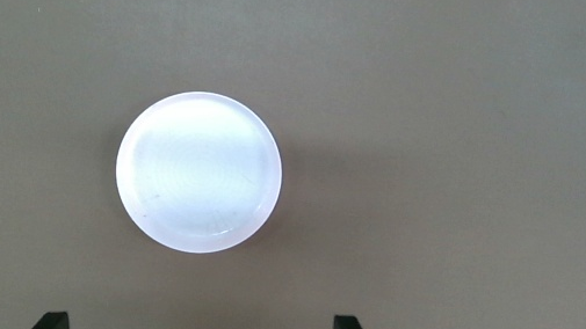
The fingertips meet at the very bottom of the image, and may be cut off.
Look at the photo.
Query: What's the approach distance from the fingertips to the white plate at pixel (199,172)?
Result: 357 millimetres
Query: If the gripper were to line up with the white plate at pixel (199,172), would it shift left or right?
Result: left
